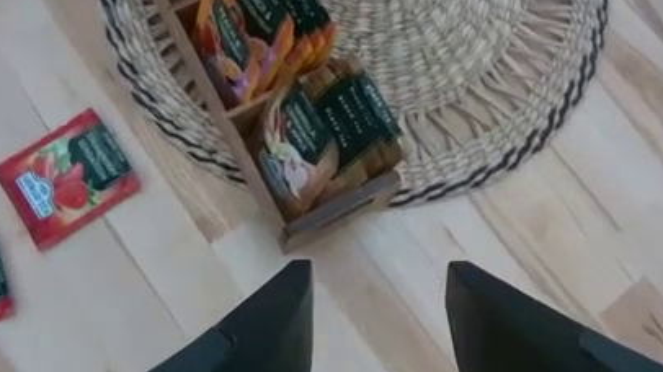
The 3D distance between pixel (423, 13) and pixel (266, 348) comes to 35.0 centimeters.
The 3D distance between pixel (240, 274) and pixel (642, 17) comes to 34.7 centimeters.
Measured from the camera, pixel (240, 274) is 33.7 centimeters away.
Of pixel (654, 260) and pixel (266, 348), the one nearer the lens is pixel (266, 348).
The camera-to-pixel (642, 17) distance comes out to 39.2 centimeters.
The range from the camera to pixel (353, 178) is 27.7 centimeters.
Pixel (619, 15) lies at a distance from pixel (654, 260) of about 18.1 centimeters.
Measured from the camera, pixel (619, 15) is 39.1 centimeters away.
